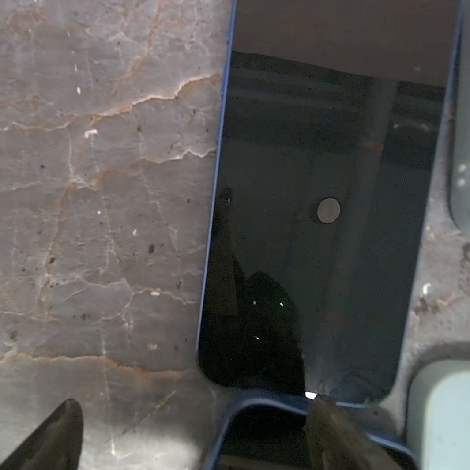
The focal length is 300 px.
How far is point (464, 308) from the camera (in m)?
0.109
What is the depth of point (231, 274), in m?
0.104
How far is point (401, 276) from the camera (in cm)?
10.1
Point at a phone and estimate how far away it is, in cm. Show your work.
Position in the image: (337, 69)
Endpoints: (216, 179), (425, 203)
Size in the image = sqrt((425 - 216)^2 + (203 - 179)^2) = 210 px
Physical size ≈ 7.1 cm
Depth = focal length * physical size / size in the image = 300 * 7.1 / 210 = 10.1 cm
